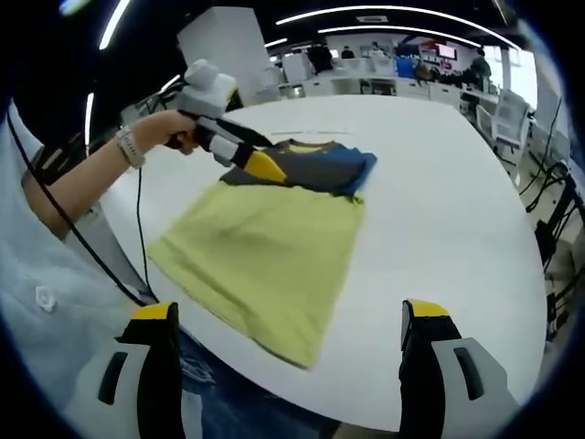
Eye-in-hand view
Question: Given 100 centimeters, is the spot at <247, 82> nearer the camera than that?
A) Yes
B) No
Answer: B

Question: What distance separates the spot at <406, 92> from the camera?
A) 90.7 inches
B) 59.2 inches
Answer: B

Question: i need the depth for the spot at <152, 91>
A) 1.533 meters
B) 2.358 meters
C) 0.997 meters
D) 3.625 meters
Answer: D

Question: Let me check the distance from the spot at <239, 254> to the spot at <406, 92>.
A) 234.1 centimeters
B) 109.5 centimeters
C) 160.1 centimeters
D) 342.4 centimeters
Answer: A

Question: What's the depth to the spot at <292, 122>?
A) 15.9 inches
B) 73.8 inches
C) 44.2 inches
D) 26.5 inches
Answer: D

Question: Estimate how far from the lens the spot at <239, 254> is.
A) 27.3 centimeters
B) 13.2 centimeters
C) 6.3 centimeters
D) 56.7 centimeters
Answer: A

